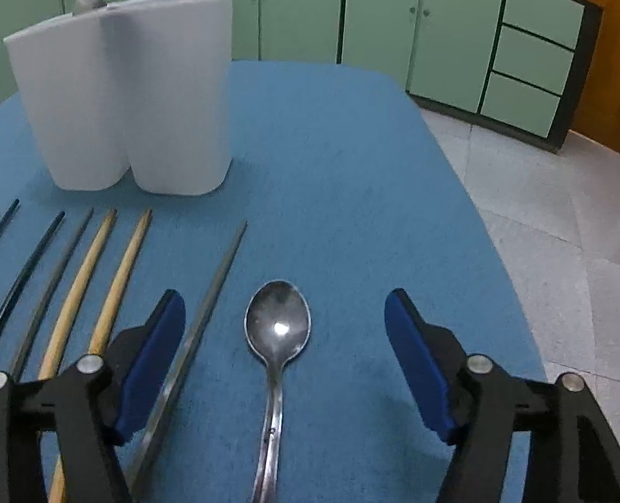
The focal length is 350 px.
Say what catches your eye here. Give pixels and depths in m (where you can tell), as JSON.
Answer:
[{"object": "tiled floor", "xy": [598, 234]}, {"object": "smaller steel spoon", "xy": [277, 331], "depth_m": 0.144}]

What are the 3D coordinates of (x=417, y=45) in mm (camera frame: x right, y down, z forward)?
(505, -911, 1337)

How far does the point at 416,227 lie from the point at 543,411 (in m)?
0.152

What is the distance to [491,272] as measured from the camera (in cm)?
18.5

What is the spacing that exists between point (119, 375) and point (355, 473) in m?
0.093

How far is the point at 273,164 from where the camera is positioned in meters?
0.242

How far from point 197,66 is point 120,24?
0.049 metres

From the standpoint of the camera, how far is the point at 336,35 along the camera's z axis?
4.795 feet

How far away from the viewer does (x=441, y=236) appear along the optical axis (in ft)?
0.664

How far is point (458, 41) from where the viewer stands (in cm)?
123.7

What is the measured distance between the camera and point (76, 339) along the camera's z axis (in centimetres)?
13.6

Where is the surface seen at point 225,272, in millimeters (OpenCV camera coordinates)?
(-42, 11, 173)

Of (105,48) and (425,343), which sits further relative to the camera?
(105,48)

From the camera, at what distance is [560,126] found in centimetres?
125.0

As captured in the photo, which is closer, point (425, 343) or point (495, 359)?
point (425, 343)

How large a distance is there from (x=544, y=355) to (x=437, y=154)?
28.20 inches

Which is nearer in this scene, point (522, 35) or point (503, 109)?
point (522, 35)

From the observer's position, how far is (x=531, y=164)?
1273mm
